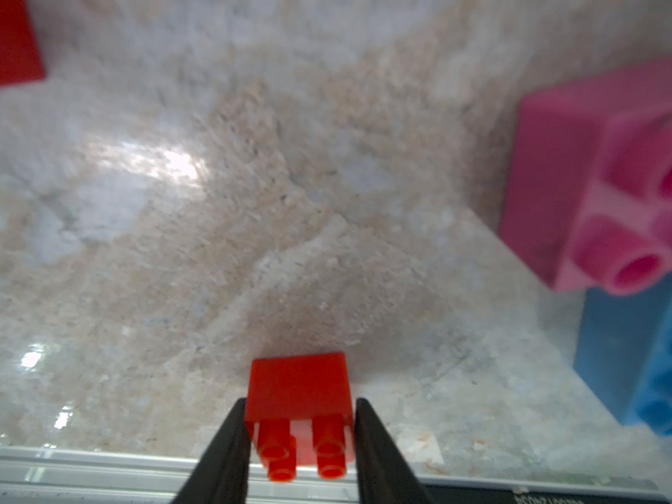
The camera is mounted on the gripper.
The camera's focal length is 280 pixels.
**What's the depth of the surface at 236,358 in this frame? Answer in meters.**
0.091 m

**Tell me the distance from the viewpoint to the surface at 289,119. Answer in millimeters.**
54 mm

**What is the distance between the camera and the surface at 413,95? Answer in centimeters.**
5.5 cm

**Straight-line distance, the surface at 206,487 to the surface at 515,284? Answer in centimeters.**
9.1 cm

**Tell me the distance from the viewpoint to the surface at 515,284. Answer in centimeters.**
8.5 cm

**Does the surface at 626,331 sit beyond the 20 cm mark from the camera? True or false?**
false

